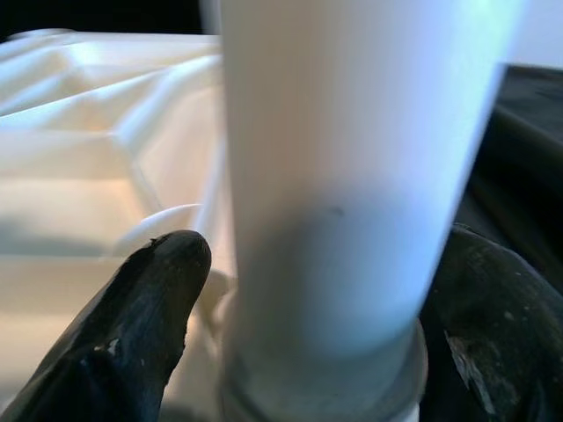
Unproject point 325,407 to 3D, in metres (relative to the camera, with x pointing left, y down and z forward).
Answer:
(-0.009, 0.044, 0.077)

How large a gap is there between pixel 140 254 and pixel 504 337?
0.072 metres

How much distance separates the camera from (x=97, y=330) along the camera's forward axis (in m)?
0.058

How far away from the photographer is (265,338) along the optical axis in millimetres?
72

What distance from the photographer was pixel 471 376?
0.211 ft

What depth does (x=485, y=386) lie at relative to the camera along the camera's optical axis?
6.3 centimetres

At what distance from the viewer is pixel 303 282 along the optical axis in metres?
0.061

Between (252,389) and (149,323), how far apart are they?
29mm

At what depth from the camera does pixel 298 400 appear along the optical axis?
3.01 inches

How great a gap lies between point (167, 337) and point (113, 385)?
14mm

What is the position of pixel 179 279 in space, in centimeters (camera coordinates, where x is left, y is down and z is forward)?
(2.2, 1.5, 7.6)

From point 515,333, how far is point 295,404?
0.046 metres

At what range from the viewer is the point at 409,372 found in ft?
0.240

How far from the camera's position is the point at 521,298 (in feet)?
0.202

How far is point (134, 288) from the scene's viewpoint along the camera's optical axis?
0.214 ft

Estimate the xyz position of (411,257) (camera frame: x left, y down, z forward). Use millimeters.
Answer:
(-22, 8, 61)

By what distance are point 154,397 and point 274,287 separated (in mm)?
30

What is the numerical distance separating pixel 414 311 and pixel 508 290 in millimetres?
17
